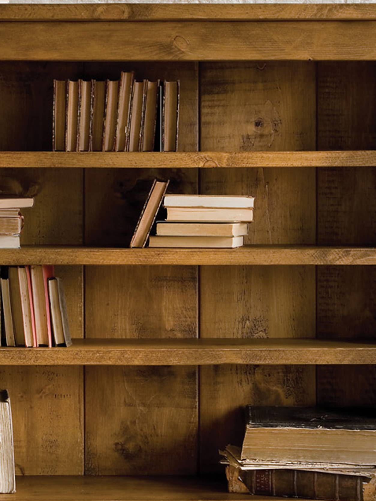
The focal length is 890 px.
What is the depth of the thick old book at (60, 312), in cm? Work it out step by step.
Opposite edges: (53, 277), (64, 346)
Actual span ≈ 18.7 cm
Span in the image = √((64 - 53)² + (346 - 277)²) = 70 px
Depth = focal length · actual span / span in the image = 890 · 18.7 / 70 = 237.8 cm
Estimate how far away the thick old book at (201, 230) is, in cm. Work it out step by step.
Opposite edges: (155, 229), (247, 230)
Actual span ≈ 24.1 cm
Span in the image = √((247 - 155)² + (230 - 229)²) = 92 px
Depth = focal length · actual span / span in the image = 890 · 24.1 / 92 = 233.1 cm
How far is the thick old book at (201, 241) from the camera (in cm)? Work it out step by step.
Opposite edges: (149, 241), (243, 241)
Actual span ≈ 24.9 cm
Span in the image = 243 - 149 = 94 px
Depth = focal length · actual span / span in the image = 890 · 24.9 / 94 = 235.8 cm
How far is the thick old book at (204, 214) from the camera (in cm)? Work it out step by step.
Opposite edges: (166, 214), (253, 214)
Actual span ≈ 22.8 cm
Span in the image = 253 - 166 = 87 px
Depth = focal length · actual span / span in the image = 890 · 22.8 / 87 = 233.2 cm
